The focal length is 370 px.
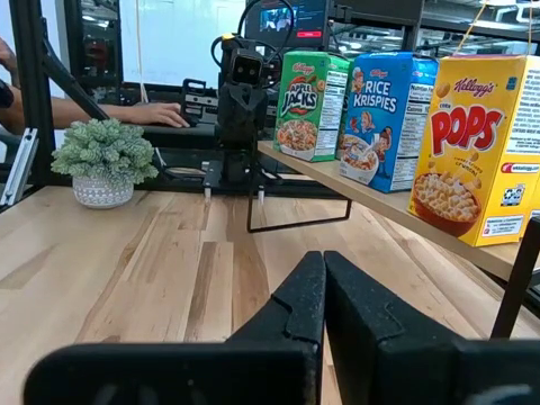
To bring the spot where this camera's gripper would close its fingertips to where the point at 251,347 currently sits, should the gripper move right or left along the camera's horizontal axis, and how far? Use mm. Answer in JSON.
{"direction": "left", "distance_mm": 19}

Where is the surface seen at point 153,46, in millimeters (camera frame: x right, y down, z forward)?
(-751, -1009, 2409)

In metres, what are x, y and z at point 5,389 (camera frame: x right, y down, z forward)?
(-0.201, 0.142, 0.287)

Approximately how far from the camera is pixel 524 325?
1.311ft

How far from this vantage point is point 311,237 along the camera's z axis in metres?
0.587

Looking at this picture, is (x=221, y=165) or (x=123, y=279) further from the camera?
(x=221, y=165)

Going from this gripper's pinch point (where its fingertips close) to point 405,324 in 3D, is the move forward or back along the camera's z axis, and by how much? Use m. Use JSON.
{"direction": "back", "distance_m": 0.047}

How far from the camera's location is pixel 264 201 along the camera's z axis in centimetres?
73.5

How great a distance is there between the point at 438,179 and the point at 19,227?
1.862 ft

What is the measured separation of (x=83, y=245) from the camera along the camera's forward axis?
20.13 inches

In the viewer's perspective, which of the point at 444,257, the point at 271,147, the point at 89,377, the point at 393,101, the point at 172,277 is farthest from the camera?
the point at 444,257

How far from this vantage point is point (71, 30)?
2343mm

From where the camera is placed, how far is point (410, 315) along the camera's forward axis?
65 mm

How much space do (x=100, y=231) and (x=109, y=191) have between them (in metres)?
0.079

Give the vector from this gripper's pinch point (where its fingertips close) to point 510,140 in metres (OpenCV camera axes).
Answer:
(0.126, -0.056, 0.101)

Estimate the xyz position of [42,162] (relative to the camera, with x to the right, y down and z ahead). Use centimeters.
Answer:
(-42.4, -7.4, 70.3)

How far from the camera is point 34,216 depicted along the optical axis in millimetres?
586

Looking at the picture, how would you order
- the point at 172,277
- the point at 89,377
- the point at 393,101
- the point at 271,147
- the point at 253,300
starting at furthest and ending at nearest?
the point at 271,147 → the point at 172,277 → the point at 253,300 → the point at 393,101 → the point at 89,377

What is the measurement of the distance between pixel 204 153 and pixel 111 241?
0.493 m

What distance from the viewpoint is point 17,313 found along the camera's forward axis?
0.370m

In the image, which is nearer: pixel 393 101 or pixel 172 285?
pixel 393 101

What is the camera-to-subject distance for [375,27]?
4.203ft

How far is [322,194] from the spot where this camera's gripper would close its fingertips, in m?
0.694

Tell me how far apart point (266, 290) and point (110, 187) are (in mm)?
327

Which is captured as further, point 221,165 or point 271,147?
point 221,165

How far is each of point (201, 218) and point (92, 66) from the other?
2.254 m

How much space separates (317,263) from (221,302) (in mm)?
338
